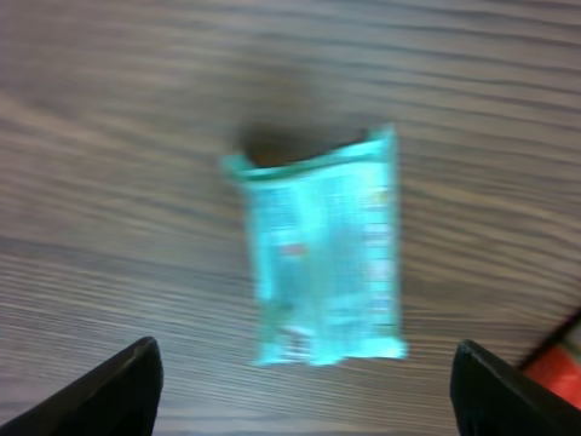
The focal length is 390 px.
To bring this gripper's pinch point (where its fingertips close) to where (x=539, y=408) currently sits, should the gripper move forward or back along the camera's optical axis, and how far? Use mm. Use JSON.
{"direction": "back", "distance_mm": 35}

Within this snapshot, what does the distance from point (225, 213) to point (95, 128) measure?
0.076m

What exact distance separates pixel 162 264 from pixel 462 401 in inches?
6.73

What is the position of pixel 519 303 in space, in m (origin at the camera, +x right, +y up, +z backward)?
(0.139, -0.052, -0.231)

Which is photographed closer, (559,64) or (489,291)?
(559,64)

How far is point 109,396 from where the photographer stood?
0.072 metres

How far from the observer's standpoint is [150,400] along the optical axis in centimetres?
9.0

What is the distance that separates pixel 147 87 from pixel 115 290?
11.1 centimetres

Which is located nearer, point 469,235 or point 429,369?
point 469,235

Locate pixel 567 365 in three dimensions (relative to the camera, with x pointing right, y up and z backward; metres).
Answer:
(0.157, -0.084, -0.215)

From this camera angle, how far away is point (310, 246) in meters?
0.196

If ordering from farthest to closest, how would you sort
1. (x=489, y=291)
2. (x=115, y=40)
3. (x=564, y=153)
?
(x=489, y=291)
(x=564, y=153)
(x=115, y=40)

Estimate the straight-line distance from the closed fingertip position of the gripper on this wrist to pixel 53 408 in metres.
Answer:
0.052

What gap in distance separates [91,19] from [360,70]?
0.128 m

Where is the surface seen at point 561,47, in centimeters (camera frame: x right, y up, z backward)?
(13.7, 8.6, -19.1)

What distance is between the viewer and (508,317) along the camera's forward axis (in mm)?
233

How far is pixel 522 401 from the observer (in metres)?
0.063

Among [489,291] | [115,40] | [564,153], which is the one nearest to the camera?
[115,40]

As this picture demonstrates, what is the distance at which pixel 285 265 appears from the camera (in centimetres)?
20.1

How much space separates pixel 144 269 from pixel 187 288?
0.99 inches

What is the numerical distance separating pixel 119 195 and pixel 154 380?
0.449 feet

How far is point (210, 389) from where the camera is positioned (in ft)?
0.793

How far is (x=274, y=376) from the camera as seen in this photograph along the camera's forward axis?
24.1 cm

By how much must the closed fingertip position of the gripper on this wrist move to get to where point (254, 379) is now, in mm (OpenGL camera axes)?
(-25, -64, -146)

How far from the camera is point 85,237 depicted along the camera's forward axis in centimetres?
21.2

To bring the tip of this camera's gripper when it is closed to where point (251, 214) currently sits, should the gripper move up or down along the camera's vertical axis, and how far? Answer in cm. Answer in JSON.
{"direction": "up", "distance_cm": 3.6}
